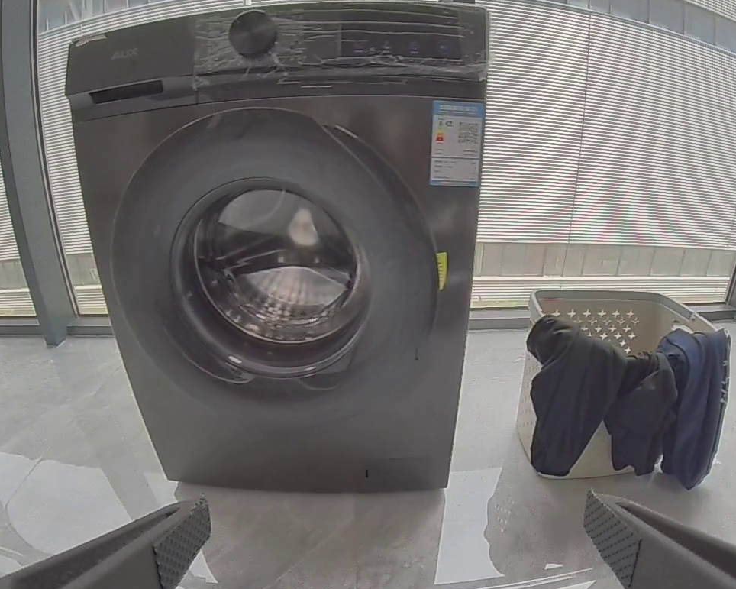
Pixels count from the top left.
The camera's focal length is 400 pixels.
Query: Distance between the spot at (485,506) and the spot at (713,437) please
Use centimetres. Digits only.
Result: 49.2
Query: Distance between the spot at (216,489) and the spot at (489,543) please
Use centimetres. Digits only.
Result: 55.8
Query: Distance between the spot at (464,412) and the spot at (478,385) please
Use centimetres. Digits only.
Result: 13.7
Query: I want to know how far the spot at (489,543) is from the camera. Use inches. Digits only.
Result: 24.9
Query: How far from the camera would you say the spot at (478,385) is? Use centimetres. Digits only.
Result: 109.8
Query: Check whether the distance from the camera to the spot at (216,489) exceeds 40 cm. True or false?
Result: true
